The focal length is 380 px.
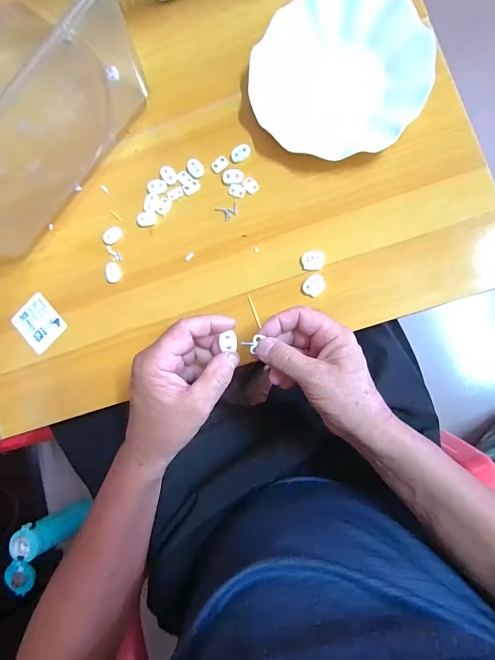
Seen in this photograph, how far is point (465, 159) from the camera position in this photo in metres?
0.391

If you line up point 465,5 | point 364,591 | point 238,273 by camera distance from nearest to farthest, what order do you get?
point 364,591, point 238,273, point 465,5

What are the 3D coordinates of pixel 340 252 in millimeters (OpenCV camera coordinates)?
(98, -81, 397)

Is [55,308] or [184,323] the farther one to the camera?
[55,308]

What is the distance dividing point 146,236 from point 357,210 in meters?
0.238

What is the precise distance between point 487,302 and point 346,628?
833mm

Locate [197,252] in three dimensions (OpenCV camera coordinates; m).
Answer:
(-0.056, -0.087, 0.428)

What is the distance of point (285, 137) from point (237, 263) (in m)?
0.141

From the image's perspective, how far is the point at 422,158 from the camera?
1.301ft

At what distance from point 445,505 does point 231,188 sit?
0.373m

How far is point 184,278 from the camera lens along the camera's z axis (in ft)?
1.411

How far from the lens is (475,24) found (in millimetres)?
1337

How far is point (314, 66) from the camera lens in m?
0.424

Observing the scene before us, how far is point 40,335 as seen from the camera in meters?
0.450

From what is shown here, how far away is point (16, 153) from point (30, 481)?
74.1 cm

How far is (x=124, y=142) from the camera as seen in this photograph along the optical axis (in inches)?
18.12

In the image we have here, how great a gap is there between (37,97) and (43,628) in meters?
0.548

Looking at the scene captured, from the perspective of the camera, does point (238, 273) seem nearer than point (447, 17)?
Yes

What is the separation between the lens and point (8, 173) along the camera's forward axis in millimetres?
463

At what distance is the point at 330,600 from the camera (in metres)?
0.269

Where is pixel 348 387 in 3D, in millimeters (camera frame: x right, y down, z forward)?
(83, 47, 304)

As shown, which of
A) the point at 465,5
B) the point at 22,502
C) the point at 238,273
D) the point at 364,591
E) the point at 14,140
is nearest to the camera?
the point at 364,591

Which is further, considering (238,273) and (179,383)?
(238,273)
